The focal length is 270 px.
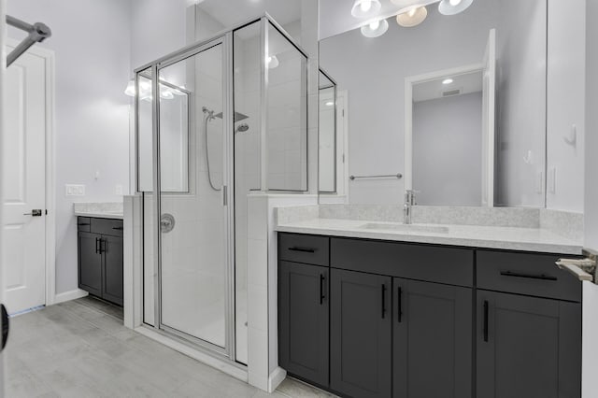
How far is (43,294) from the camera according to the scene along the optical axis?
2654mm

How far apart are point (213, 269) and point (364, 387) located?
1.13 meters

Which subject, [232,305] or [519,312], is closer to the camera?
[519,312]

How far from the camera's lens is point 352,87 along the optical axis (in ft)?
6.38

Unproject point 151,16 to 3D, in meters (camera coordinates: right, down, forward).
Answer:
(-1.70, -2.11, 3.15)

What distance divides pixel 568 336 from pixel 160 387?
1.92m

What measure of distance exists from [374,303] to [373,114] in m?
1.23

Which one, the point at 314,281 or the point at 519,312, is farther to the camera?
the point at 314,281

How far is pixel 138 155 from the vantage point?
2262mm

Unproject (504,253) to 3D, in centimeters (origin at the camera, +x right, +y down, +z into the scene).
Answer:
(79, 21, 105)

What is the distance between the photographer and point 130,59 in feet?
11.0

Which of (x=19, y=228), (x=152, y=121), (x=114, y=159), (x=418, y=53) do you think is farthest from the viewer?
(x=114, y=159)

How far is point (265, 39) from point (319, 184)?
1023 millimetres

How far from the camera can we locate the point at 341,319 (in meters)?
1.39

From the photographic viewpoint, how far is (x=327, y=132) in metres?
2.04

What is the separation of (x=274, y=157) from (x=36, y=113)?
8.28ft

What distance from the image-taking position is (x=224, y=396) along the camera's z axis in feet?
4.86

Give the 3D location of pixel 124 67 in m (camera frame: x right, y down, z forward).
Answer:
(-2.11, -1.59, 3.30)

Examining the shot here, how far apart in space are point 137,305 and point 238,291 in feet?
3.53

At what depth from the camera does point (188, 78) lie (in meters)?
1.96

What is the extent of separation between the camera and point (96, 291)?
106 inches

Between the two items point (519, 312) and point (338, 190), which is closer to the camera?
point (519, 312)

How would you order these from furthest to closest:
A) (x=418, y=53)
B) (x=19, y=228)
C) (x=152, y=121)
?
(x=19, y=228) > (x=152, y=121) > (x=418, y=53)
